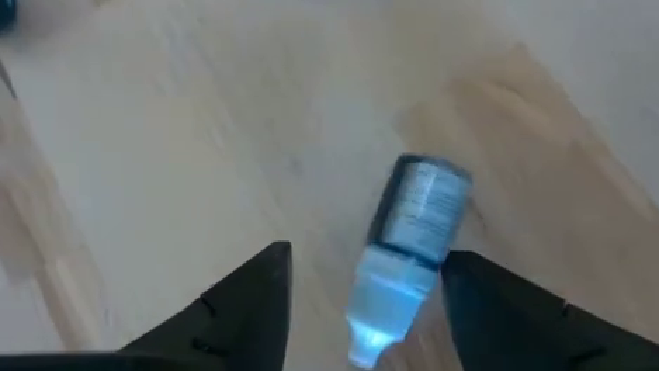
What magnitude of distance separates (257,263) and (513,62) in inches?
3.41

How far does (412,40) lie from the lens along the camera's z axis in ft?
0.41

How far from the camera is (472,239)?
0.11 metres

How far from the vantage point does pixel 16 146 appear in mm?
129

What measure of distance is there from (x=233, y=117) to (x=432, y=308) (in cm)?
7.2

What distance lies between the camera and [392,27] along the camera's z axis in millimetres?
128

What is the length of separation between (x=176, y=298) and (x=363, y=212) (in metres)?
0.05

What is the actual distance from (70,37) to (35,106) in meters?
0.02

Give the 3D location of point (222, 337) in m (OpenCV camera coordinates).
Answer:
(-0.015, 0.021, 0.062)

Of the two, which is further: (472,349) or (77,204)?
(77,204)

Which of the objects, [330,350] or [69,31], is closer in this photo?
[330,350]

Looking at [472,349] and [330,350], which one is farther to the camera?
[330,350]

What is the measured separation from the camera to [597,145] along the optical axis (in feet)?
0.38

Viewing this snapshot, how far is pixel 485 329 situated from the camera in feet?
0.28

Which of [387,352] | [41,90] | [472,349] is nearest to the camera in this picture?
[472,349]

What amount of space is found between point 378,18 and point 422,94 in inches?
1.02

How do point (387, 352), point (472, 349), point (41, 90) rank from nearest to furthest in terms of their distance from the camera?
1. point (472, 349)
2. point (387, 352)
3. point (41, 90)

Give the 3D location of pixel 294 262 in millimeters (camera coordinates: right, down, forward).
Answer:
(-9, 19, 116)

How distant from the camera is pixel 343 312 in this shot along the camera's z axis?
0.11 metres

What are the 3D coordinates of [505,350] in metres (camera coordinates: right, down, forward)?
(0.030, 0.028, 0.077)

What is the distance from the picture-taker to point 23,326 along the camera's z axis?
118 mm

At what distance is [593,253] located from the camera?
0.364 ft

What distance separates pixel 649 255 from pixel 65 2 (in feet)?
0.58
